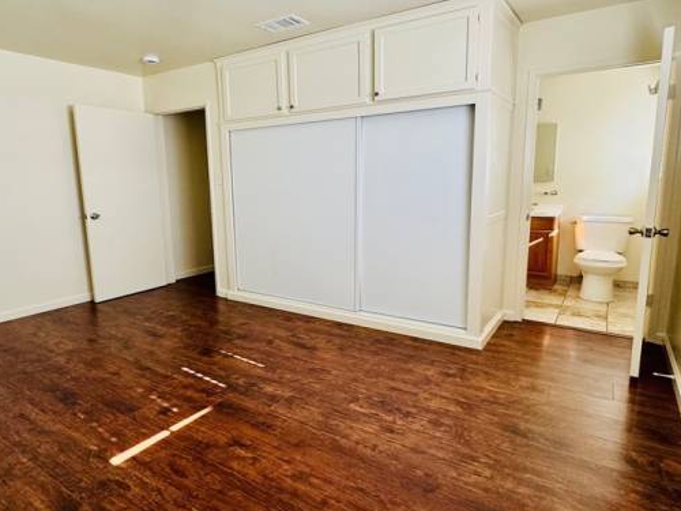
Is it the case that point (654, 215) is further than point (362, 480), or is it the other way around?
point (654, 215)

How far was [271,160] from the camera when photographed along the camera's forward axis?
3572 millimetres

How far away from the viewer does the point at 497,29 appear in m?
2.65

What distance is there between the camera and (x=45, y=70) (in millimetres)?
3379

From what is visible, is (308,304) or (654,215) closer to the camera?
(654,215)

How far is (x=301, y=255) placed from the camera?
363cm

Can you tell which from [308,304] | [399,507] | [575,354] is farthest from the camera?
[308,304]

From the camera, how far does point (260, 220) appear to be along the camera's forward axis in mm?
3780

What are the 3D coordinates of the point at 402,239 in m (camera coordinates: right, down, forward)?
(0.45, -0.14, 3.12)

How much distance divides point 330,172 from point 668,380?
2551 millimetres

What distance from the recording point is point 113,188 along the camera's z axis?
12.9 ft

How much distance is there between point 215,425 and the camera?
2.03m

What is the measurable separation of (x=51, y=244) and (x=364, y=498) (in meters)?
3.69

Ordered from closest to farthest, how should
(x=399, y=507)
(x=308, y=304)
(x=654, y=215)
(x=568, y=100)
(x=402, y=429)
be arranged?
(x=399, y=507) < (x=402, y=429) < (x=654, y=215) < (x=308, y=304) < (x=568, y=100)

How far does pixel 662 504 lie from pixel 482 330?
1.41 m

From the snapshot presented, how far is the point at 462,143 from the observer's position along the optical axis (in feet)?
9.16

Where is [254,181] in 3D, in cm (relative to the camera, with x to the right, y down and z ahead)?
(-85, -72, 372)

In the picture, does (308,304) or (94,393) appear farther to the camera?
(308,304)

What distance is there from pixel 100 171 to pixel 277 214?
6.27 feet

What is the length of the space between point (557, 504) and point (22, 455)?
2.27 metres

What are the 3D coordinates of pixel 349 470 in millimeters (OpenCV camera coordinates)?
(21, 901, 1764)

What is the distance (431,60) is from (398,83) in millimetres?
257

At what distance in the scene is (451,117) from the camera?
2.79 metres
